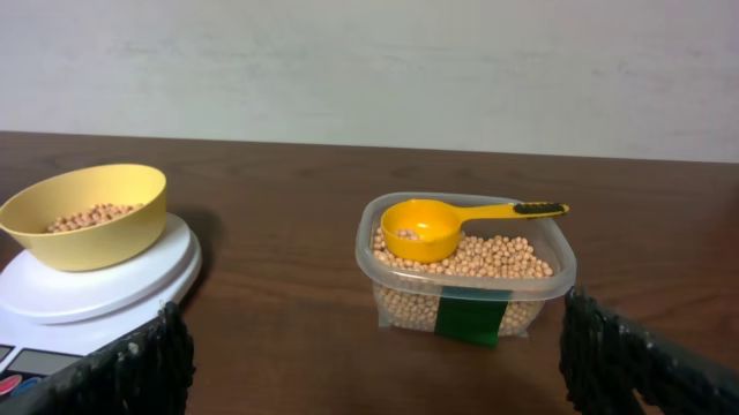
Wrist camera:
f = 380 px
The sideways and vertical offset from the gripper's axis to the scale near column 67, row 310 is 21.4 centimetres to the left and 10.7 centimetres down.
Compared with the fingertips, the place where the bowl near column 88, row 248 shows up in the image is higher.
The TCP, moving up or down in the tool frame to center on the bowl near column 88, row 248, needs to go 7.2 centimetres down.
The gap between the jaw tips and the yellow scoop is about 23.7 centimetres.
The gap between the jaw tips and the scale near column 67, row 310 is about 27.5 centimetres.
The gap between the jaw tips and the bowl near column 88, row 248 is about 27.4 centimetres.
